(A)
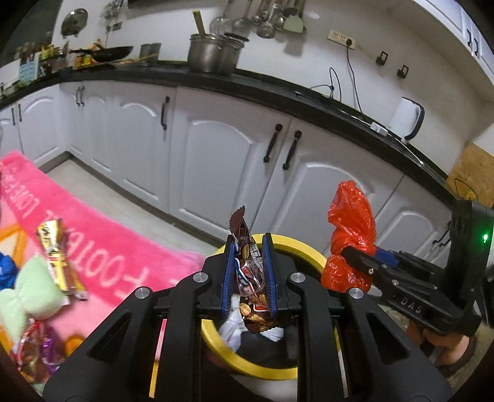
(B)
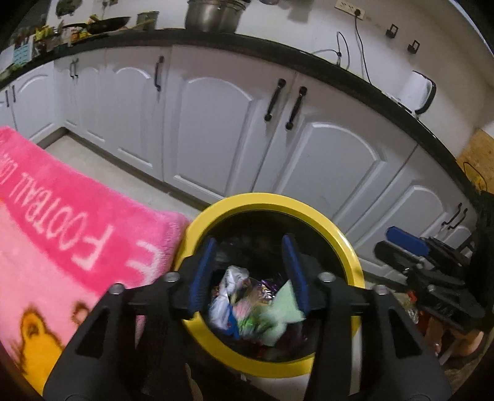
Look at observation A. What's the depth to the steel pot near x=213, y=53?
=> 57.8 cm.
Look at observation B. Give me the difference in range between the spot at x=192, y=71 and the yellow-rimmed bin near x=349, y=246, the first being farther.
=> 18.9 cm.
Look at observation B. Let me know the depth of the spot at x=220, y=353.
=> 13.7 cm.
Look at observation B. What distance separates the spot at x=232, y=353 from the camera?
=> 14.0 cm.
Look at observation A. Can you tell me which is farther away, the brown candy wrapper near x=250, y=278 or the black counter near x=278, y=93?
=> The black counter.
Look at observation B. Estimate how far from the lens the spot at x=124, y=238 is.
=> 15.2 cm.
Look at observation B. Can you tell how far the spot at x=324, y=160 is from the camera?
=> 51.4 cm.
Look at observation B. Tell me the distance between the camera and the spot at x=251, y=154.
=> 58.7 cm.
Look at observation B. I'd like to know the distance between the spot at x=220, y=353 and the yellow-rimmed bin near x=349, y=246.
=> 24.8 cm.
